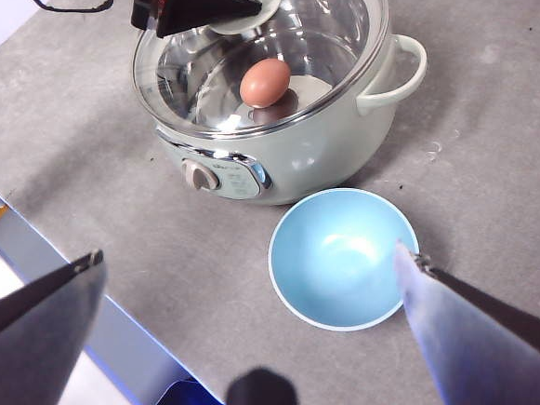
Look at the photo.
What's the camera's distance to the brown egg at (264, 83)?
41.8 cm
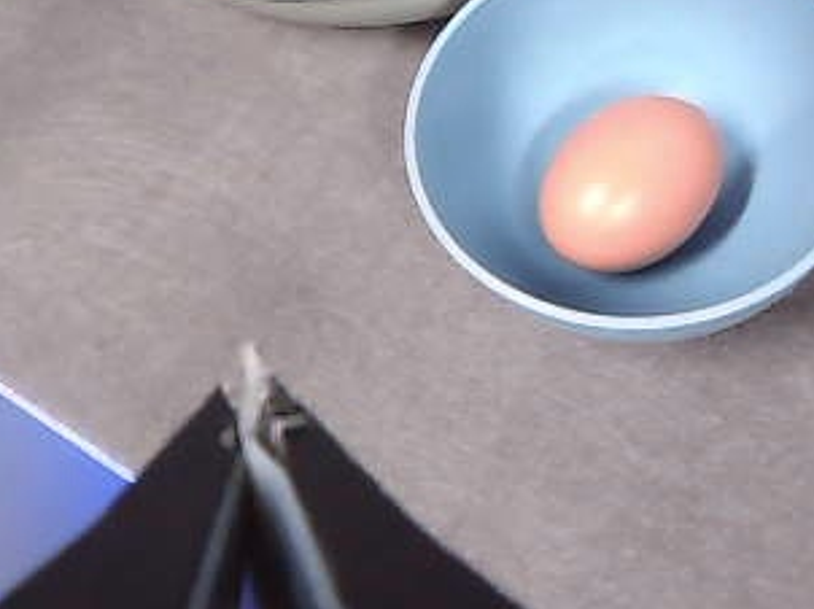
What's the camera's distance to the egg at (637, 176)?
33.2 cm
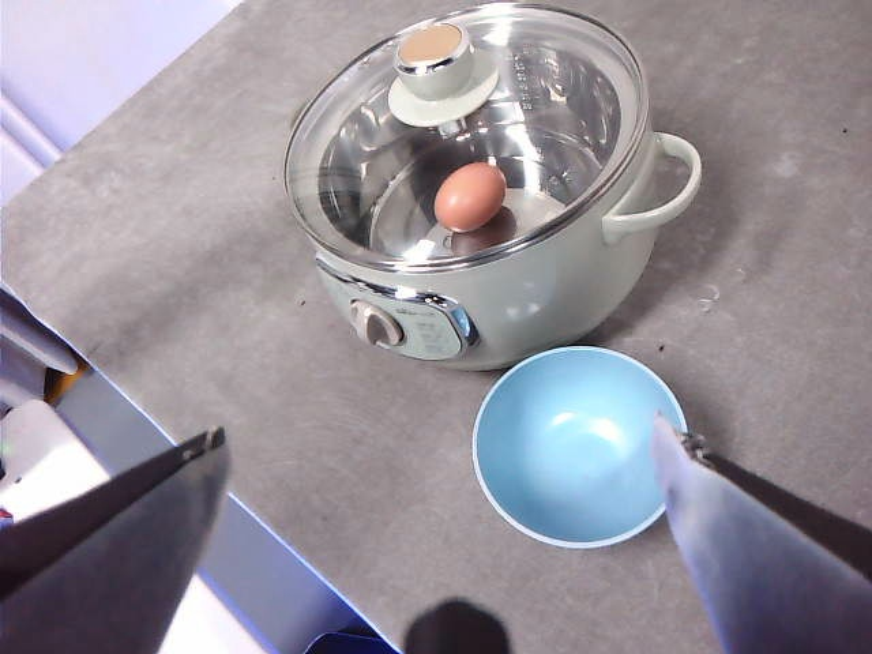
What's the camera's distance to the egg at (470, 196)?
43.2 cm
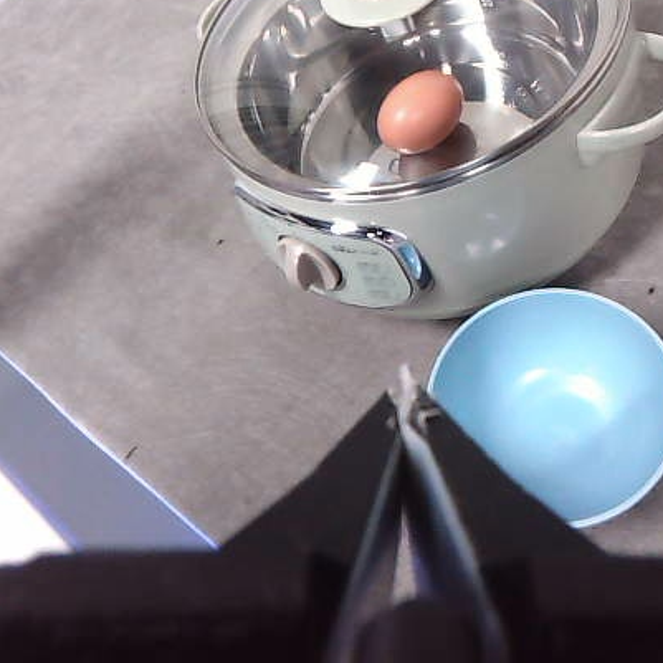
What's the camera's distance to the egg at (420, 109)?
43.7 cm
